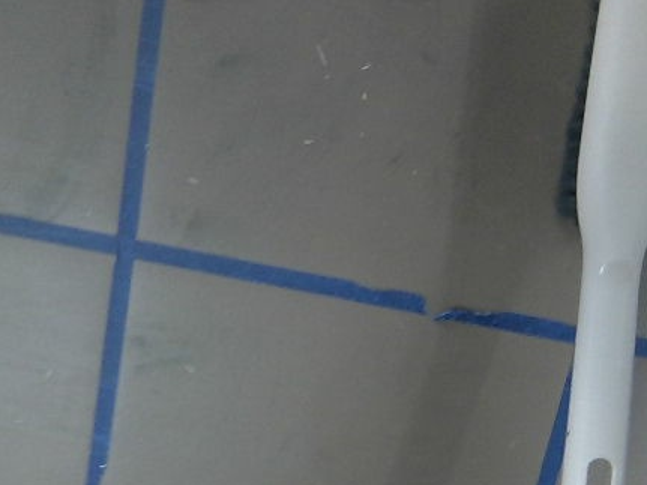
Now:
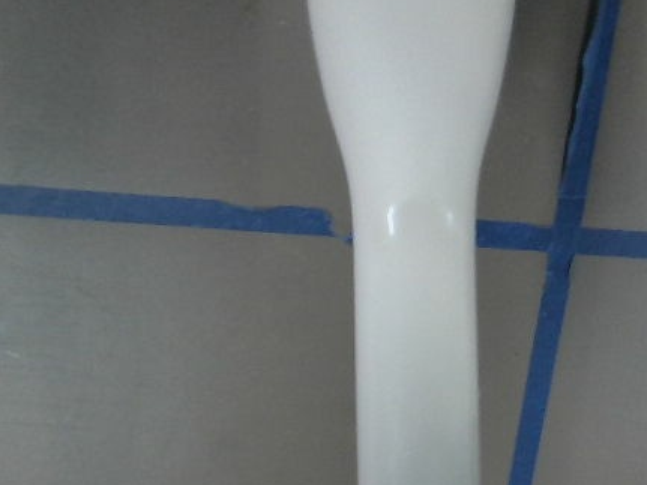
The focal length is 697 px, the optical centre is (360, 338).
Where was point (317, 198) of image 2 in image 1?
[418, 287]
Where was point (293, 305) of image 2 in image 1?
[391, 360]
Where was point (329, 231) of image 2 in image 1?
[422, 311]
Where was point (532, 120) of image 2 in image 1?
[571, 255]
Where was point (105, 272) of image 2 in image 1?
[267, 320]
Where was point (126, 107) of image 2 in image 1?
[304, 214]
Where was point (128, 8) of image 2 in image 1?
[317, 154]
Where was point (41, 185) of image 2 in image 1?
[237, 257]
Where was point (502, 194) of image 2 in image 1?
[546, 301]
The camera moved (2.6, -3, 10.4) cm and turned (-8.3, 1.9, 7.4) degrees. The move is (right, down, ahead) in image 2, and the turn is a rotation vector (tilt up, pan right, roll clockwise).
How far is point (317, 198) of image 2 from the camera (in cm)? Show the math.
In image 1: (418, 287)
Lens distortion: small
Corrected for the turn = (418, 287) rotated by (8.3, -1.9, -7.4) degrees = (382, 178)
Shift in x = 382 - 317 = 65 px
Pixels from centre = 382 - 360 = 22 px
Depth = (focal length * move right - pixels from centre * move ahead) / shift = (697 * 2.6 - 22 * 10.4) / 65 = (1812.2 - 228.8) / 65 = 1583.4 / 65 = 24.4 cm
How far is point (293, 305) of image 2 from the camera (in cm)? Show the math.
In image 1: (391, 360)
Lens distortion: small
Corrected for the turn = (391, 360) rotated by (8.3, -1.9, -7.4) degrees = (364, 256)
Shift in x = 364 - 293 = 71 px
Pixels from centre = 364 - 360 = 4 px
Depth = (focal length * move right - pixels from centre * move ahead) / shift = (697 * 2.6 - 4 * 10.4) / 71 = (1812.2 - 41.6) / 71 = 1770.6 / 71 = 24.9 cm
